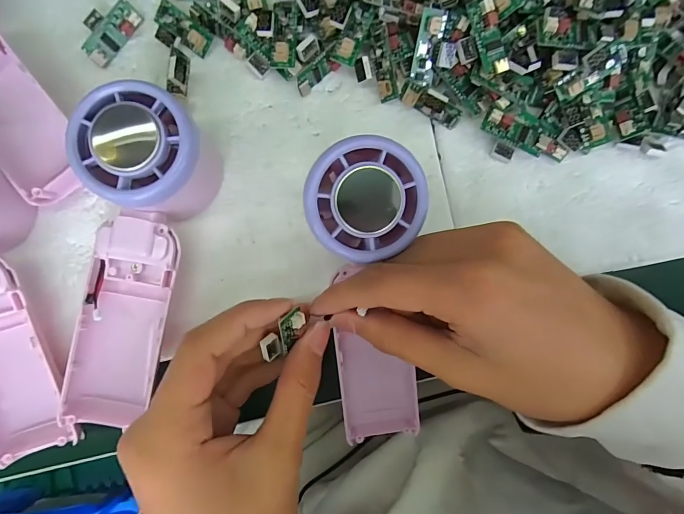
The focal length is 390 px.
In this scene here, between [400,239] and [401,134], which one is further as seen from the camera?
[401,134]

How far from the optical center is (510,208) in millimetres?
235

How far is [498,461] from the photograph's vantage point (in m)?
0.270

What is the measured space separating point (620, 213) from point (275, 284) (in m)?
0.214

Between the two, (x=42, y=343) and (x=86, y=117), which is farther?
(x=42, y=343)

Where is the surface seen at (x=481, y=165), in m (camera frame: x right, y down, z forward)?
(0.085, -0.056, 0.237)

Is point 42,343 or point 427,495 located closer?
point 42,343

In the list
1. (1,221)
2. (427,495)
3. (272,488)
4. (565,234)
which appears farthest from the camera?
(427,495)

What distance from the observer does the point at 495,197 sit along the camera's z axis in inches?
9.25

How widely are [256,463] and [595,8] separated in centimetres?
28.4

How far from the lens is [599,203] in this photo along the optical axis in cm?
23.6

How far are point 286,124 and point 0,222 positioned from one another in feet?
0.519

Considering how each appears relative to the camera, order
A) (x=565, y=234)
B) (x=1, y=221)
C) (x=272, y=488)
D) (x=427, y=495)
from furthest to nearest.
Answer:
(x=427, y=495) > (x=565, y=234) > (x=1, y=221) > (x=272, y=488)

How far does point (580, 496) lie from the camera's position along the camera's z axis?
22.5cm

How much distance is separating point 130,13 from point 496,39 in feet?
0.688

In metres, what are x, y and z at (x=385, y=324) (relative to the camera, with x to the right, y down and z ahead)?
(0.021, 0.032, 0.182)

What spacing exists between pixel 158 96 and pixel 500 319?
17.2 centimetres

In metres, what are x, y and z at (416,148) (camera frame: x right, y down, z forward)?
(0.045, -0.066, 0.236)

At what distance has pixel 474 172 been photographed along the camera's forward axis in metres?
0.237

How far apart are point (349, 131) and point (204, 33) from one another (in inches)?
3.99

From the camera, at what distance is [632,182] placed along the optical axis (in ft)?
0.791

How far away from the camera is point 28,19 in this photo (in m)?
0.226

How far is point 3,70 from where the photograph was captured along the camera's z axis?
0.201 metres
